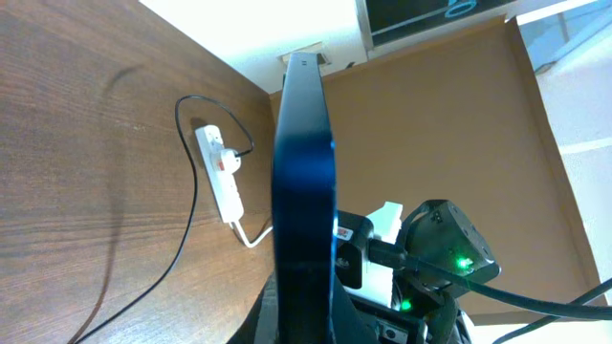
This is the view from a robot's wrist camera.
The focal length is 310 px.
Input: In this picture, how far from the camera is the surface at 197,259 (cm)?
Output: Roughly 54.9 centimetres.
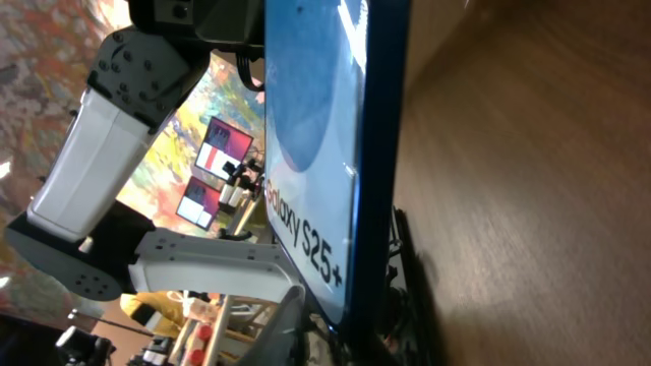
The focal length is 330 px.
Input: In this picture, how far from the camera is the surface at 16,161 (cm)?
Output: Roughly 282.8 centimetres.
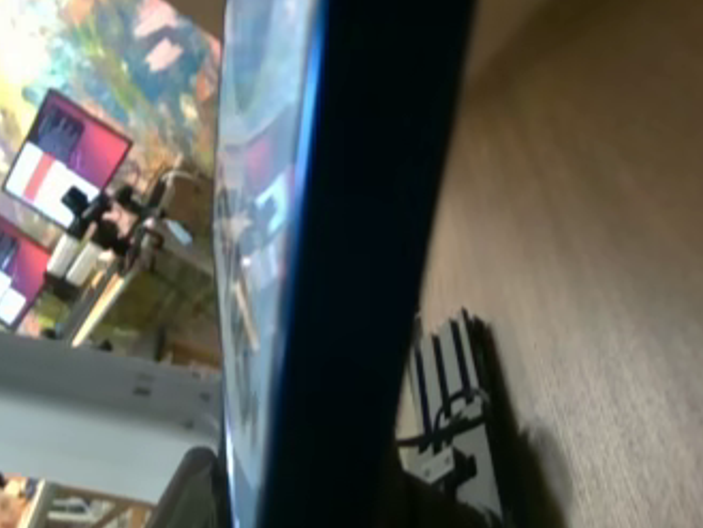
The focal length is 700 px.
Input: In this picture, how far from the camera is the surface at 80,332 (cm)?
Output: Roughly 216.7 centimetres.
